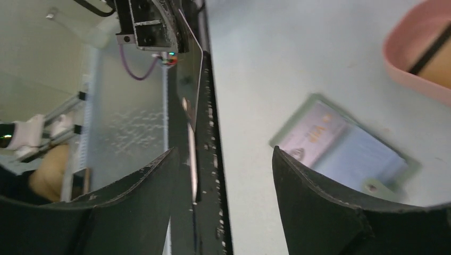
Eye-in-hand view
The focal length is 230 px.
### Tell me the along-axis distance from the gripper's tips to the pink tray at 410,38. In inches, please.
Something like 7.5 in.

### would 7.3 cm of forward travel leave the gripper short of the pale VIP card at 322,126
Yes

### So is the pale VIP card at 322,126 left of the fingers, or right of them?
Confirmed: right.

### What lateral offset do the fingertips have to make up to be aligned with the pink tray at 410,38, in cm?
Close to 23.8 cm right.

